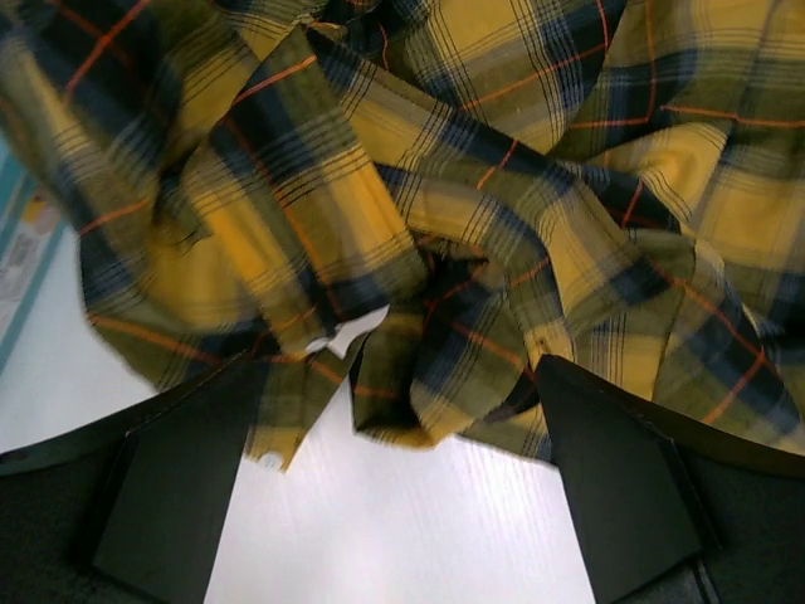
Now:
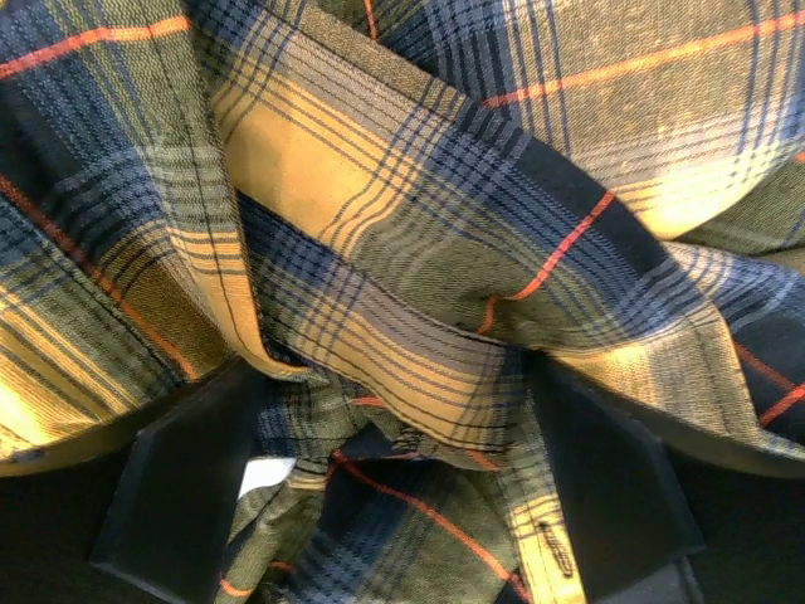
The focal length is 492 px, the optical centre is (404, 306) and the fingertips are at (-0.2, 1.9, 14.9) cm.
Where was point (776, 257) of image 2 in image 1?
[592, 161]
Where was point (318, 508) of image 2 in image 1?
[420, 335]
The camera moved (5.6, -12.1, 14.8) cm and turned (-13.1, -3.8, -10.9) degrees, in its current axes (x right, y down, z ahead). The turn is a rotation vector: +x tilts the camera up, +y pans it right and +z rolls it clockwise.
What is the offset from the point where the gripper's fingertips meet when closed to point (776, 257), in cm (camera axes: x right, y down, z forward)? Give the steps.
Match in image 1: (592, 161)
Lens distortion: small
Without the rotation = (592, 161) rotated by (13.1, 3.8, 10.9) degrees = (689, 70)
Disparity in y = 70 - 257 = -187 px
Pixels from centre = 70 - 306 = -236 px
Depth = (focal length * move down - pixels from centre * move ahead) / disparity = (492 * (-12.1) - (-236) * 14.8) / (-187) = (-5953.2 - (-3492.8)) / (-187) = -2460.4 / (-187) = 13.2 cm
Right of the camera = (x - centre x) * depth / focal length = (776 - 404) * 13.2 / 492 = 10.0 cm
Down from the camera = (y - centre y) * depth / focal length = (257 - 306) * 13.2 / 492 = -1.3 cm
Offset = (right, down, depth) - fingertips = (10.0, -1.3, 13.2) - (-0.2, 1.9, 14.9) = (10.2, -3.2, -1.7) cm
Is that point where the fingertips would close? no
